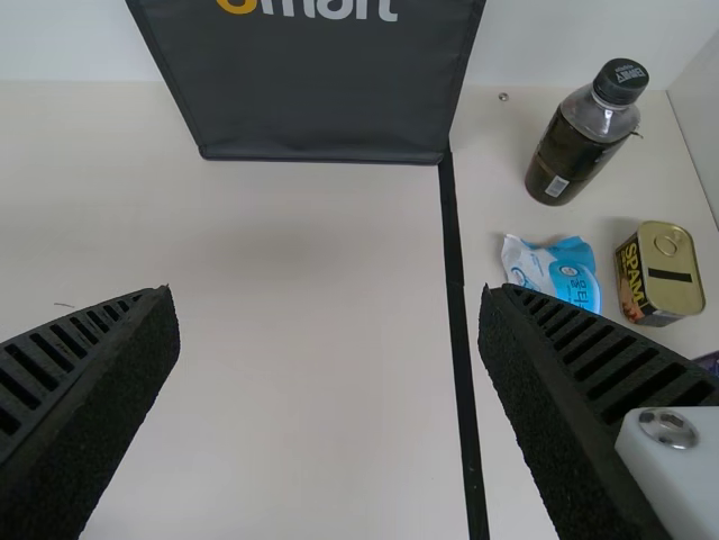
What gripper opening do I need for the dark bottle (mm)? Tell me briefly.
Looks like 74 mm.

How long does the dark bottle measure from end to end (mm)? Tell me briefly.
About 170 mm, I think.

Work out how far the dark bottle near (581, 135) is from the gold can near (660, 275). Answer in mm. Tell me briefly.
My estimate is 162 mm.

